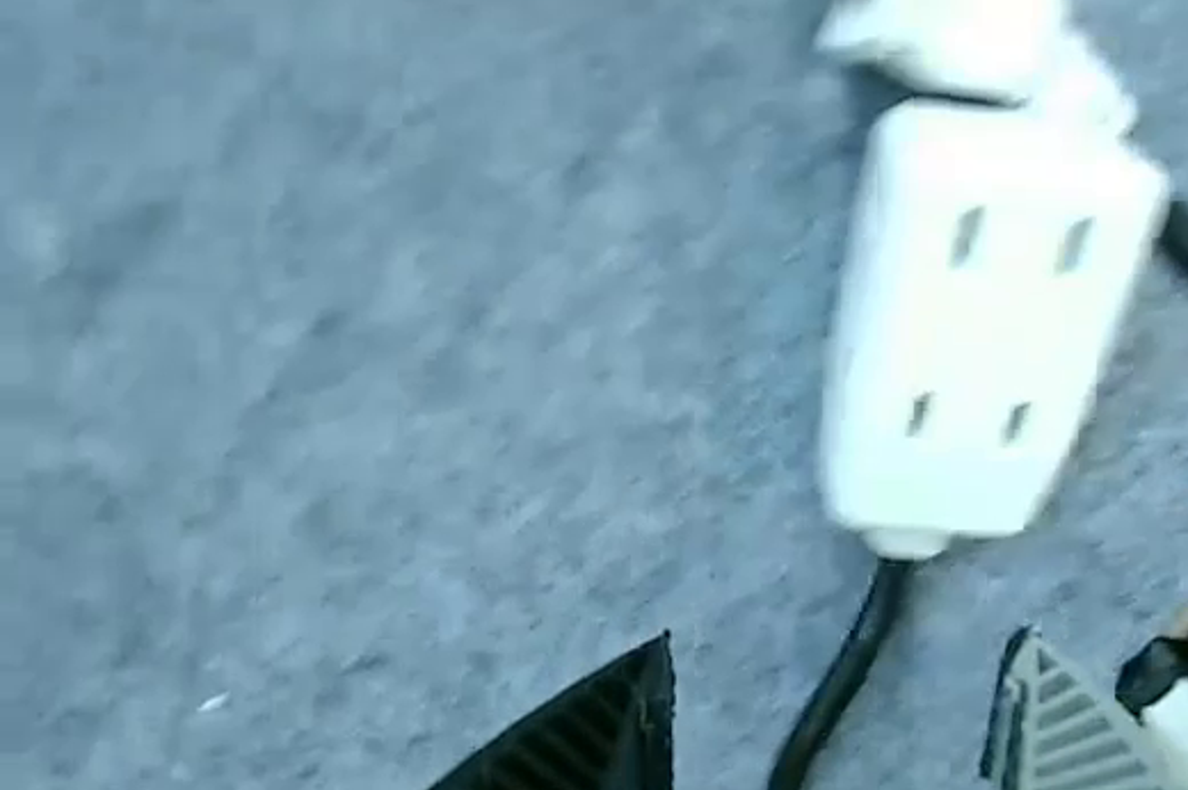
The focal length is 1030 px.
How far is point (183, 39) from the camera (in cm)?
11.6
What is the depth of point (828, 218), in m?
0.134
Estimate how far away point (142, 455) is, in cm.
13.7
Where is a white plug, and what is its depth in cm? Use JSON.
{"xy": [1001, 222], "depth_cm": 12.0}
